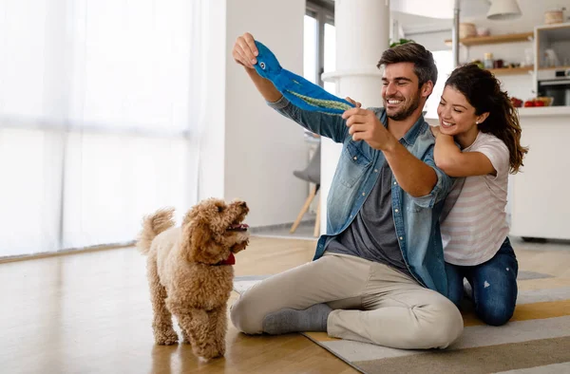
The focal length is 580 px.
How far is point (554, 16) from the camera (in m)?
6.578
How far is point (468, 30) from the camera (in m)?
7.328
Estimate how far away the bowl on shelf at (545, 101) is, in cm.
445.7
